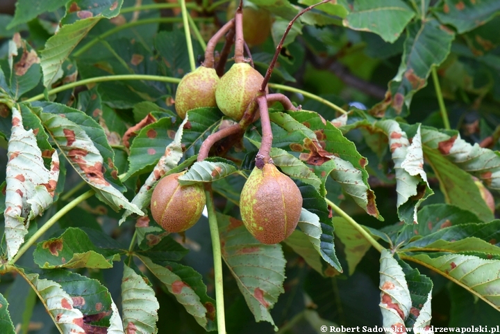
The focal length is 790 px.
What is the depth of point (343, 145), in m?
0.52
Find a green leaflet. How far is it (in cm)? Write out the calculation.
Location: (26, 184)
Edges: (12, 257), (19, 111)
Size in the image = √((19 - 12)² + (257 - 111)²) = 146 px
Real size ≈ 9.1 cm
Distance from the camera = focal length · real size / size in the image = 790 · 9.1 / 146 = 49.2 cm
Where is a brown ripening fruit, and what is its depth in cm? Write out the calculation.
Location: (270, 204)
Edges: (266, 163), (273, 243)
Size in the image = √((273 - 266)² + (243 - 163)²) = 80 px
Real size ≈ 4.6 cm
Distance from the camera = focal length · real size / size in the image = 790 · 4.6 / 80 = 45.4 cm
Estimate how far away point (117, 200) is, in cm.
49.6
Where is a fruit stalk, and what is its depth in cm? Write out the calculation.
Location: (265, 133)
Edges: (261, 168), (264, 95)
Size in the image = √((264 - 261)² + (168 - 95)²) = 73 px
Real size ≈ 4.3 cm
Distance from the camera = focal length · real size / size in the image = 790 · 4.3 / 73 = 46.5 cm
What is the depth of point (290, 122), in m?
0.52
